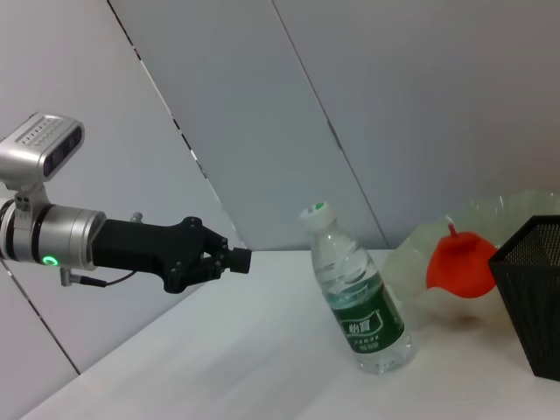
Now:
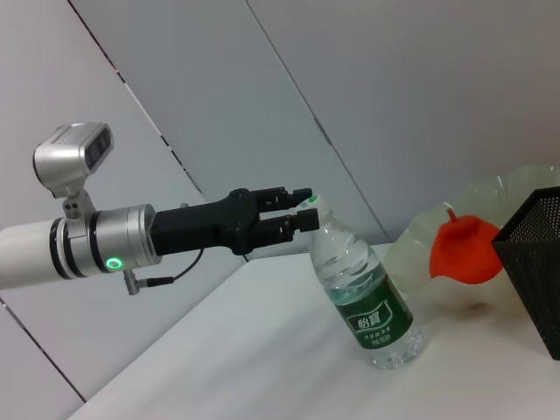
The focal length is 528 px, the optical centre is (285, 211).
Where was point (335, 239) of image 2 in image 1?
[337, 244]
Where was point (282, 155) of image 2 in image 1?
[292, 153]
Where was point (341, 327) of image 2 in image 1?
[335, 329]
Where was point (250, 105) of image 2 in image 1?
[266, 102]
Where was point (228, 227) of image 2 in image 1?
moved
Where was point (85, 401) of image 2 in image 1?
[79, 373]
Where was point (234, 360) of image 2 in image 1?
[228, 347]
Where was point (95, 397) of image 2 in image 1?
[89, 370]
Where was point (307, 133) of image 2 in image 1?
[319, 135]
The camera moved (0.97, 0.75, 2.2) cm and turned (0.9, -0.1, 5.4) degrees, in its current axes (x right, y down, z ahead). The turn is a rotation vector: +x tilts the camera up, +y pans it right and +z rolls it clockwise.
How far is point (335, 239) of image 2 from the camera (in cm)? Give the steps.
Same point in image 1: (337, 244)
Lens distortion: small
Corrected for the turn = (337, 244) rotated by (-0.9, 0.1, -5.4) degrees = (341, 247)
Shift in y = 247 − 239 = 8 px, too small to triangulate
Estimated depth ≈ 48.0 cm
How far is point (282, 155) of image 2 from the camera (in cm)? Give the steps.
Same point in image 1: (292, 153)
Lens distortion: small
Corrected for the turn = (292, 153) rotated by (-0.9, 0.1, -5.4) degrees = (288, 161)
Shift in x = 288 − 282 = 6 px, too small to triangulate
Estimated depth ≈ 85.8 cm
